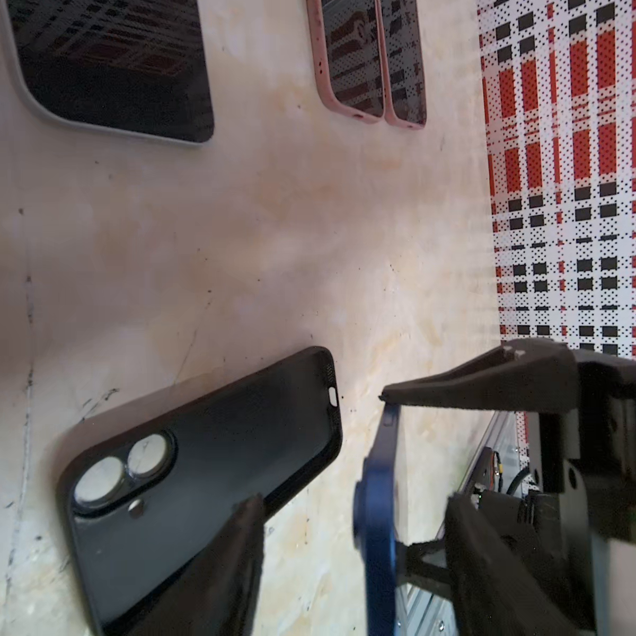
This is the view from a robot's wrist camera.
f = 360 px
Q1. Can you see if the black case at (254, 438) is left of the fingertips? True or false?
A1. true

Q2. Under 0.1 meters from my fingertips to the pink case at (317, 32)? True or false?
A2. false

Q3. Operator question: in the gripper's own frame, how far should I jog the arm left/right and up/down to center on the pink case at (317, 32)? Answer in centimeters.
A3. left 2.1 centimeters, then up 13.6 centimeters

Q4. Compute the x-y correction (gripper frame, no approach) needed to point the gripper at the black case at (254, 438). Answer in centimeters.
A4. left 5.3 centimeters, then down 5.5 centimeters

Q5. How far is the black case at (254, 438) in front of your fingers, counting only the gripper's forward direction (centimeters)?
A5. 8.4 centimeters

